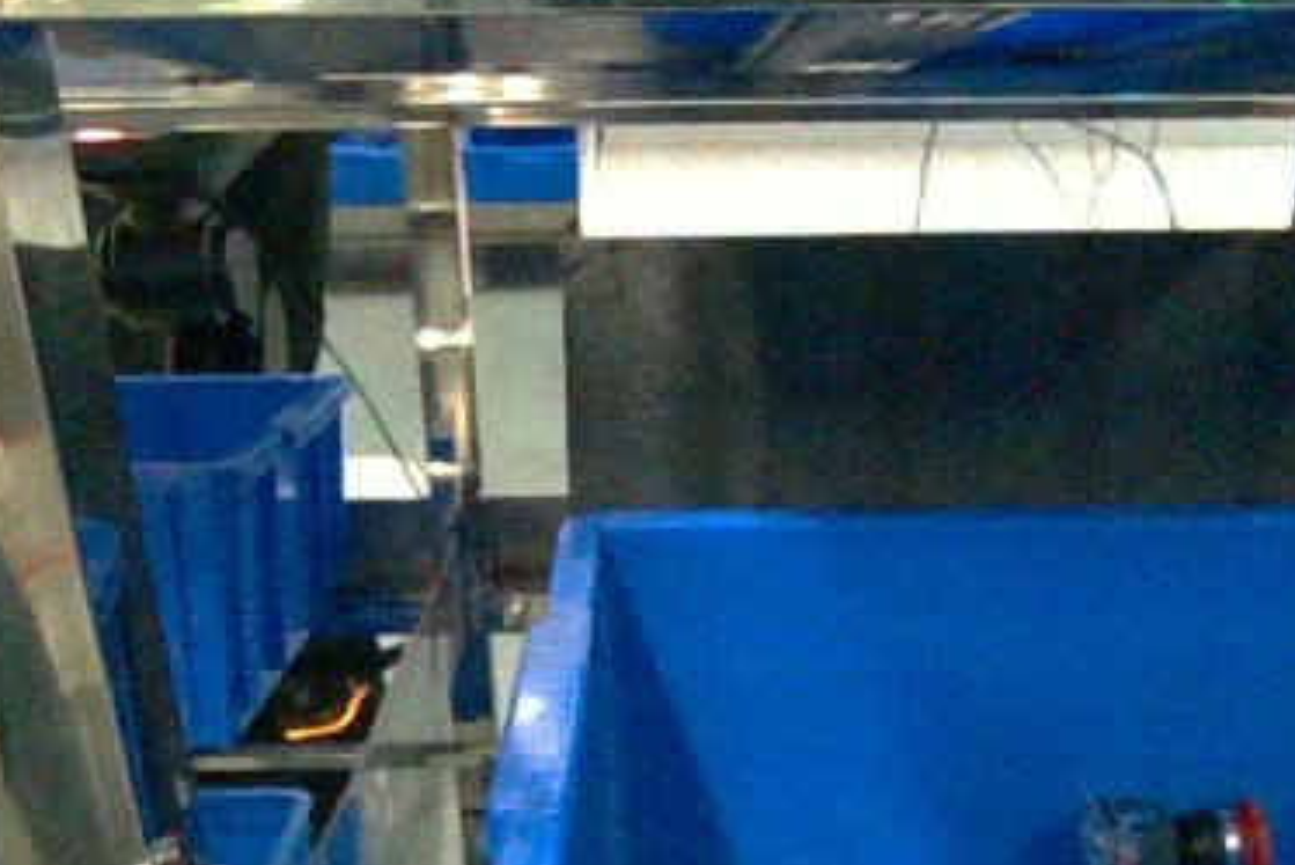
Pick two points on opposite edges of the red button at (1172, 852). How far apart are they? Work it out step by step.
Physical size ≈ 7.7 cm
Opposite edges: (1081, 852), (1272, 852)
Apparent size = 1272 - 1081 = 191 px
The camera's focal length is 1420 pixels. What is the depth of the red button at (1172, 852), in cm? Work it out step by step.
Distance from the camera = focal length · physical size / apparent size = 1420 · 7.7 / 191 = 57.2 cm
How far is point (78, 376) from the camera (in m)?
0.286
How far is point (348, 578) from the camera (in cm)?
106.9
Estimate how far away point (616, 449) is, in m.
0.571
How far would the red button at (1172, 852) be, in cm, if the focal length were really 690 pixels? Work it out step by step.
Distance from the camera = focal length · physical size / apparent size = 690 · 7.7 / 191 = 27.8 cm
